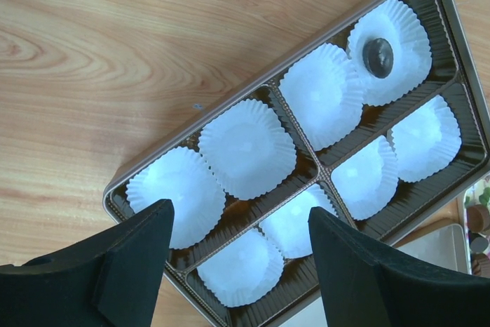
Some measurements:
In the frame, the paper cup at pixel [247, 150] relative to the round chocolate at pixel [377, 50] is on the left.
Vertical direction in the photo, the round chocolate at pixel [377, 50] to the paper cup at pixel [247, 150]: down.
